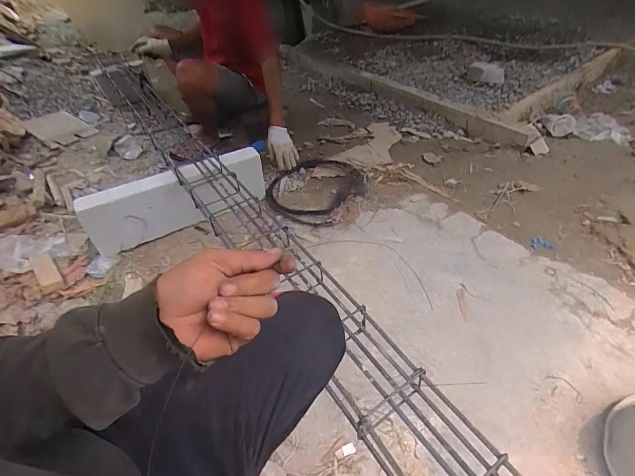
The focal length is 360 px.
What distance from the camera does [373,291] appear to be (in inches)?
40.54

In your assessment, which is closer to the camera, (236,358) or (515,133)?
(236,358)

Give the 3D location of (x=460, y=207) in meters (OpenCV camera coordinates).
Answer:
(0.515, -0.110, 1.292)

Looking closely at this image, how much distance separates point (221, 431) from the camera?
0.420 metres

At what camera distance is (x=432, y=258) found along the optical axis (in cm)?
111.1

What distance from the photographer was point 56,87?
2.211m

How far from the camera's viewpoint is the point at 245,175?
1379 millimetres

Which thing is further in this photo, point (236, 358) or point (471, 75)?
point (471, 75)

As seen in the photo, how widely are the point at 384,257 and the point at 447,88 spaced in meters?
1.181

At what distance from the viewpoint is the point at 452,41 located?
2.207 metres

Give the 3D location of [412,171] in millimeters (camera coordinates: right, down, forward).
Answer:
(390, -275, 1483)

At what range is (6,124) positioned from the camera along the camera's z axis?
1824 millimetres

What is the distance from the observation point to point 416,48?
2.203 meters

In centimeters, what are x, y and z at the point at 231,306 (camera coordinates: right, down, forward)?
(-6.9, 5.5, 28.8)

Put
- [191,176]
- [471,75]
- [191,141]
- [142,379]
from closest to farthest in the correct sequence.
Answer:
1. [142,379]
2. [191,176]
3. [191,141]
4. [471,75]

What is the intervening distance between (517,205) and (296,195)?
0.814m

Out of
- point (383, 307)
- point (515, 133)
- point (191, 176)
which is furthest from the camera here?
point (515, 133)

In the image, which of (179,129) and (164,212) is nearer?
(164,212)

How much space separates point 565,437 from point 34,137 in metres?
2.406

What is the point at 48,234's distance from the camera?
130.0 cm

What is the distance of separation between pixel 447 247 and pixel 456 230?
0.087 meters

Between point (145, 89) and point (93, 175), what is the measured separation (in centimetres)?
47.2

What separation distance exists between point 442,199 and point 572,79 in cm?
120.9
